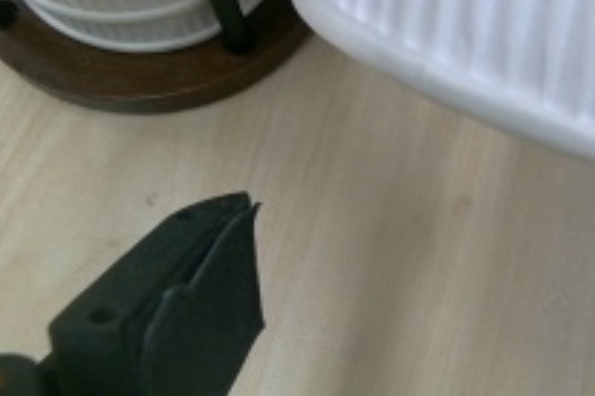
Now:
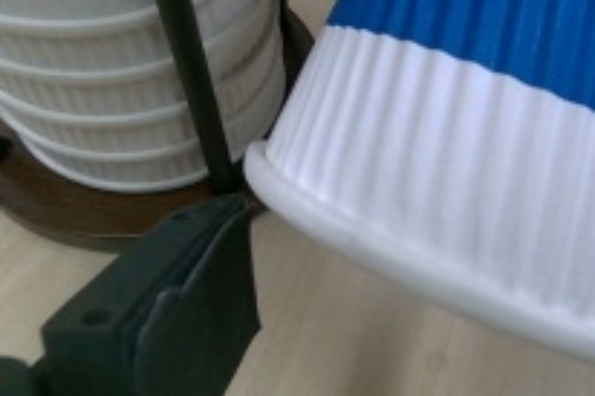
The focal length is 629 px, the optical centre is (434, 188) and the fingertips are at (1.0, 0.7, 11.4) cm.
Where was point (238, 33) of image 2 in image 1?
out of view
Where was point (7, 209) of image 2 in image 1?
[26, 76]
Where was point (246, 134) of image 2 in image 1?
out of view
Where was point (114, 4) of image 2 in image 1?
out of view
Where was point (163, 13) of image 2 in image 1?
out of view
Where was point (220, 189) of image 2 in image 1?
[236, 46]
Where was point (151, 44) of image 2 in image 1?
out of view
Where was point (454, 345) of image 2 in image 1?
[479, 187]
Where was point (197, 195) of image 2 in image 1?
[213, 51]
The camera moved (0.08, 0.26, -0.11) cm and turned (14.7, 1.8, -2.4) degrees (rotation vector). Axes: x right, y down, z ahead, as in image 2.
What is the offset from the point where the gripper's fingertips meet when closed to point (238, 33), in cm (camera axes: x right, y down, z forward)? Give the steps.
In image 1: out of view, so can't triangulate
Estimated depth ≈ 15.0 cm
Right of the camera = (x − centre x) × depth ÷ focal length = (238 − 434) × 15.0 ÷ 629 = -4.7 cm
Down from the camera = (y − centre y) × depth ÷ focal length = (33 − 188) × 15.0 ÷ 629 = -3.7 cm
Offset = (right, down, depth) − fingertips = (-4.7, -3.7, 15.0) − (1.0, 0.7, 11.4) = (-5.7, -4.4, 3.6) cm
Between the fingers? no
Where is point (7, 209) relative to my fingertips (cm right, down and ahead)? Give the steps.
In image 1: (26, 76)
Lens distortion: small, but the parallax is too slight for a reliable depth
Estimated depth ≈ 16.7 cm
Right of the camera ≈ -11.5 cm
Down from the camera ≈ 0.6 cm
Offset = (right, down, depth) − fingertips = (-11.5, 0.6, 16.7) − (1.0, 0.7, 11.4) = (-12.5, -0.1, 5.3) cm
Between the fingers? no
